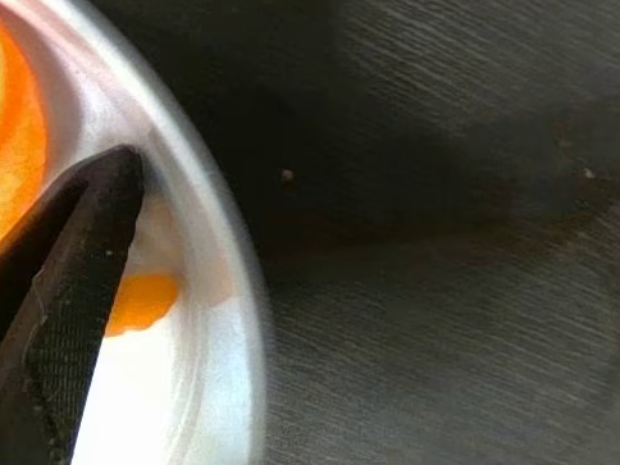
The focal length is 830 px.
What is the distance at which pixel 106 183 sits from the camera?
115mm

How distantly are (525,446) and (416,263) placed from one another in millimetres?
40

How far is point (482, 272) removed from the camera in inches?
5.53

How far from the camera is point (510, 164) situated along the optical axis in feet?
0.445

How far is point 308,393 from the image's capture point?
14.6 centimetres

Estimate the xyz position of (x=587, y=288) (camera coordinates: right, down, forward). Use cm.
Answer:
(4.9, 1.0, 14.0)

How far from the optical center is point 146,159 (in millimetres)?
134

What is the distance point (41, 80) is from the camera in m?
0.132

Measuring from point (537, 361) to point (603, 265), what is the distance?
0.021 m

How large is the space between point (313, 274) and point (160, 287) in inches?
0.99

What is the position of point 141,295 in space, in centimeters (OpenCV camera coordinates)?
(-2.7, 1.0, 13.9)

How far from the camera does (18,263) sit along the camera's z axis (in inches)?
3.88

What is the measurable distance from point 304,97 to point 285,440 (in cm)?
6.0

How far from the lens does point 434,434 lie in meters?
0.147

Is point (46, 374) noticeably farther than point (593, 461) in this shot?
No

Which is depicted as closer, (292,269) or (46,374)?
(46,374)

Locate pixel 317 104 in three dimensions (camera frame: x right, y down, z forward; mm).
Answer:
(2, -21, 133)

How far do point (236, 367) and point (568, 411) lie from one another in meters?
0.062

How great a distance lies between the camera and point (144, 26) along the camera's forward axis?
13.1 cm

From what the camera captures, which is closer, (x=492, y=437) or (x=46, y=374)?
(x=46, y=374)

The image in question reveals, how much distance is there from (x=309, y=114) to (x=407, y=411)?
55 mm
